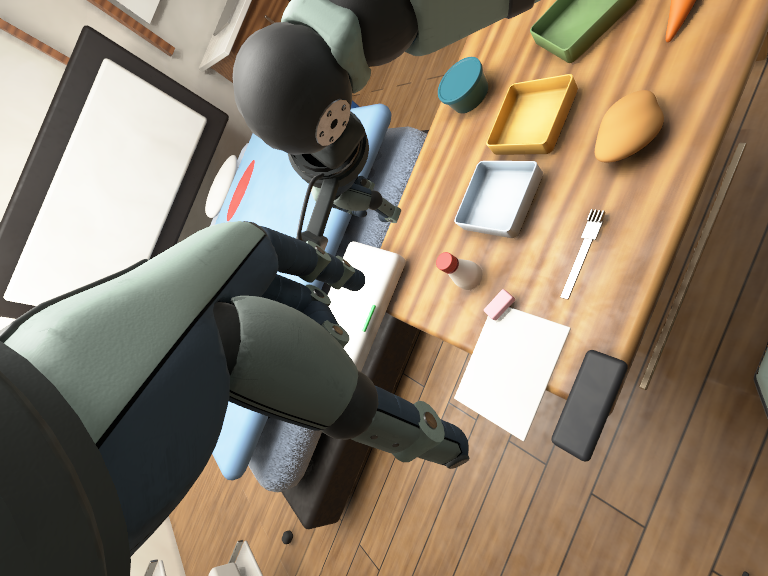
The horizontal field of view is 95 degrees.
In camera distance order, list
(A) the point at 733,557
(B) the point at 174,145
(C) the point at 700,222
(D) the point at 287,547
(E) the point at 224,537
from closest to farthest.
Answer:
(A) the point at 733,557 → (C) the point at 700,222 → (D) the point at 287,547 → (E) the point at 224,537 → (B) the point at 174,145

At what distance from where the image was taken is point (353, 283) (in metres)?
0.177

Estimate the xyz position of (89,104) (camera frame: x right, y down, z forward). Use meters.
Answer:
(-1.809, -1.127, 2.172)

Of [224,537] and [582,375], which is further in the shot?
[224,537]

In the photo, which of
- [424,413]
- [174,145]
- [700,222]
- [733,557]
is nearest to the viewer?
[424,413]

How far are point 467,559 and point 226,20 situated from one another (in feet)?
11.095

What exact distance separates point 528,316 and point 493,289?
0.267 feet

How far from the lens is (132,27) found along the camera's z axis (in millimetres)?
2448

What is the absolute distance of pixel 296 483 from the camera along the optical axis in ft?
4.878

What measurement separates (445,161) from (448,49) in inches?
70.68

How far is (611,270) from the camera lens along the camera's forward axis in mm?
504

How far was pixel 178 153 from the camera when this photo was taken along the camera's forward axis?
253.2 centimetres

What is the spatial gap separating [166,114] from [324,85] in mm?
2881

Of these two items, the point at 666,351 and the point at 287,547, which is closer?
the point at 666,351

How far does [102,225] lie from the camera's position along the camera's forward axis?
7.753 ft

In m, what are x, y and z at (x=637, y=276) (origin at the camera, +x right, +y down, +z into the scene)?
(0.344, -0.016, 0.480)

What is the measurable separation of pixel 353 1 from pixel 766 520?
1331 mm

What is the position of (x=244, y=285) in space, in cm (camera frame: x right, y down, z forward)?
(-3.5, -0.1, 9.0)

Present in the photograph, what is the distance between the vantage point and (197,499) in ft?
8.582

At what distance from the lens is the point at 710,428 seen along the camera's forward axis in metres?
0.944

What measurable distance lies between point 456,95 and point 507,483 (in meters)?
1.229

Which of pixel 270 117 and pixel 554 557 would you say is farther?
pixel 554 557

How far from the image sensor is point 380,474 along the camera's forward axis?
1.602m
